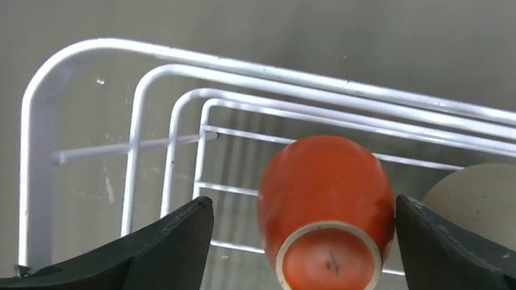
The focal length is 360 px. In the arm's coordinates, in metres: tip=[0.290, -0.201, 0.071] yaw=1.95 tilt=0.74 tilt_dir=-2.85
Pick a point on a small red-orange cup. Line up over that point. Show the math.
Small red-orange cup: pixel (328, 213)
Where the gripper would land: (302, 204)
Gap right in the picture: about 0.008 m
Gap up in the picture: about 0.003 m
Picture right, in the arm's axes = (cos(yaw), sin(yaw)) = (cos(1.95), sin(1.95)) = (-0.370, 0.929)
Picture up, in the arm's axes = (-sin(yaw), cos(yaw)) = (-0.929, -0.370)
Move = gap right * picture right + gap up * picture up = 0.008 * (-0.370, 0.929) + 0.003 * (-0.929, -0.370) = (-0.006, 0.006) m
New position = tip + move = (0.290, -0.201) + (-0.006, 0.006) = (0.284, -0.195) m
Distance to move = sqrt((-0.006)^2 + 0.006^2) = 0.008 m
Lined up before the move (within 0.02 m)? 0.008 < 0.02, so yes
